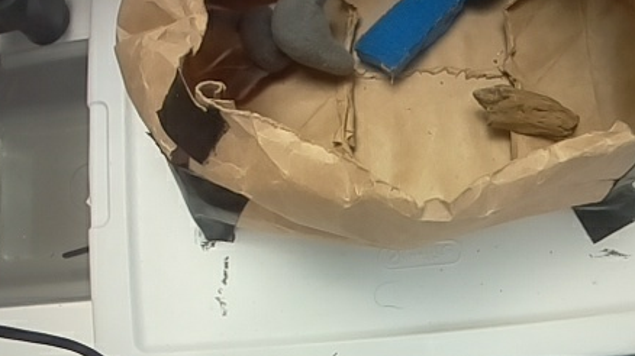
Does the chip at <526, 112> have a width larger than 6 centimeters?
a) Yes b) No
b
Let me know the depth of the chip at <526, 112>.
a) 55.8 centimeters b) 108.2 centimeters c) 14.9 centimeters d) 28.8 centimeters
d
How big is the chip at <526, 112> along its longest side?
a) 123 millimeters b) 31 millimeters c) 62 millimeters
c
